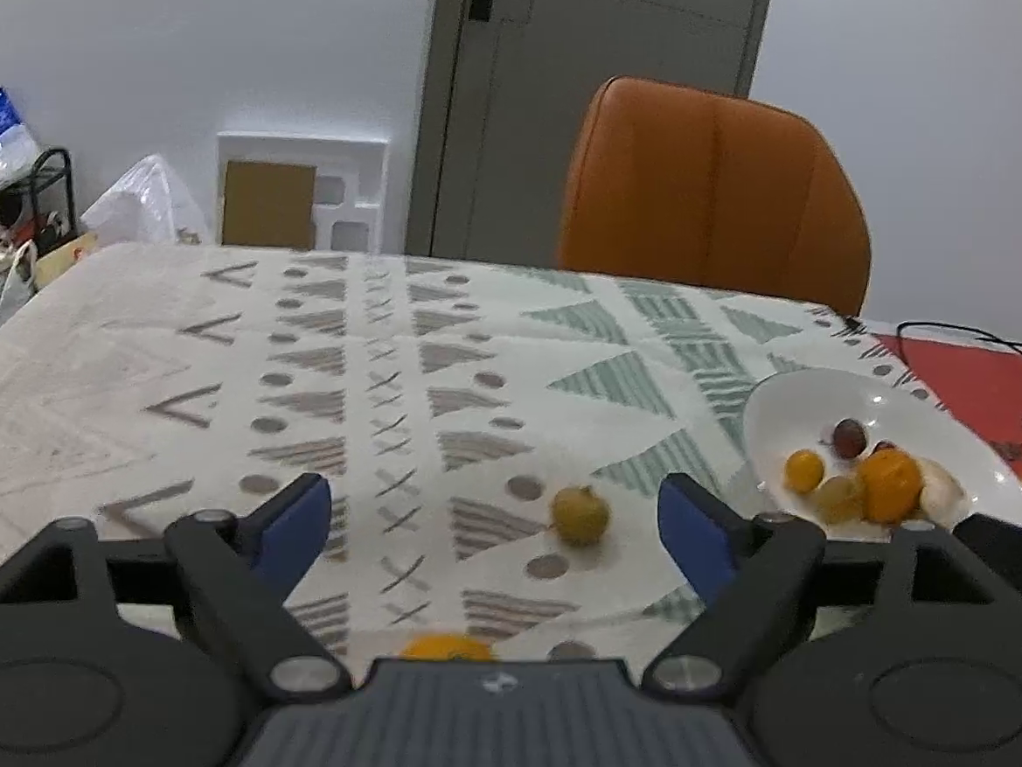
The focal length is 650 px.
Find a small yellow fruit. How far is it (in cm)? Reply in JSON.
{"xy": [579, 512], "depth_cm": 27.0}
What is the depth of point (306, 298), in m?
0.432
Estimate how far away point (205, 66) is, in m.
1.418
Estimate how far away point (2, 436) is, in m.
0.255
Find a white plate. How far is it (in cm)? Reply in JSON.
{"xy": [792, 410], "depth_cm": 35.5}
